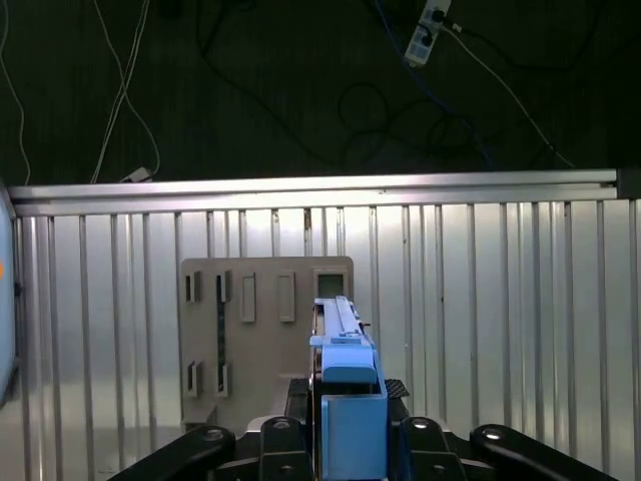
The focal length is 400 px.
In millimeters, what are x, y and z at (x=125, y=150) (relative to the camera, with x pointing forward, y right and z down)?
(1324, -644, -315)

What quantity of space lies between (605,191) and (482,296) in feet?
0.65

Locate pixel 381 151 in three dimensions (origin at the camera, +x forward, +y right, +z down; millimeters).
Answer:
(1316, 209, -308)

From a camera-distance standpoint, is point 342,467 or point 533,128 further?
point 533,128

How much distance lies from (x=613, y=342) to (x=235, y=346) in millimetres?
464

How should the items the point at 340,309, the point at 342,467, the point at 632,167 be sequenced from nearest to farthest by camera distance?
the point at 342,467
the point at 340,309
the point at 632,167

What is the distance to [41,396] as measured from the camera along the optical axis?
489 mm

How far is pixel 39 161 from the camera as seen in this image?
1327 millimetres

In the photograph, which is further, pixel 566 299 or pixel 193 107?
pixel 193 107

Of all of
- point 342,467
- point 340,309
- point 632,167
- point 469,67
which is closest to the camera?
point 342,467

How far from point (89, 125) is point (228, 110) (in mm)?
474

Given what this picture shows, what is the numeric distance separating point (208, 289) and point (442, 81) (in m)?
1.16

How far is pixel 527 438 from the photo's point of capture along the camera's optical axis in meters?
0.11

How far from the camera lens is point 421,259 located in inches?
19.19

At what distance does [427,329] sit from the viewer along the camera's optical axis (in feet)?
1.60

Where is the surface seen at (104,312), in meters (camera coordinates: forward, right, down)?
(0.488, -0.264, 0.083)

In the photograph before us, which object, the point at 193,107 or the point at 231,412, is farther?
the point at 193,107

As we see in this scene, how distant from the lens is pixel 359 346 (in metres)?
0.15

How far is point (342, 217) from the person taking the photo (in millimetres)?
491

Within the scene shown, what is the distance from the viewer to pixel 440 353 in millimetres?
487

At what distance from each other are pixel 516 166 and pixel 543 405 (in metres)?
1.02

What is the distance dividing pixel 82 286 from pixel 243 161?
2.929ft

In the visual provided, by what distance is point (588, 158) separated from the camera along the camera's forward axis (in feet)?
4.32
